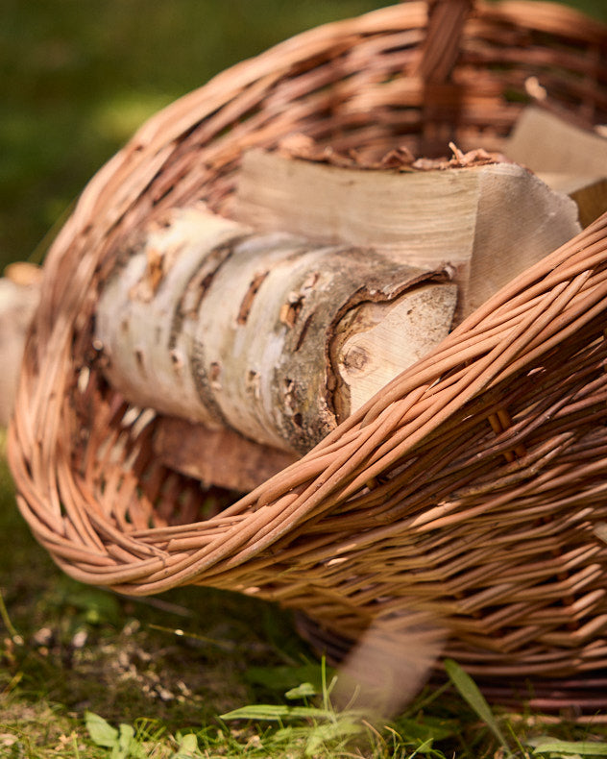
the pale wood surface at (x=416, y=213) depth value (mm) = 799
camera range to the log inside basket at (x=262, y=328) (mm) = 782
nearer of the green grass blade at (x=277, y=713) and pixel (x=98, y=191) = green grass blade at (x=277, y=713)
nearer of pixel (x=428, y=136) and pixel (x=383, y=319) = pixel (x=383, y=319)
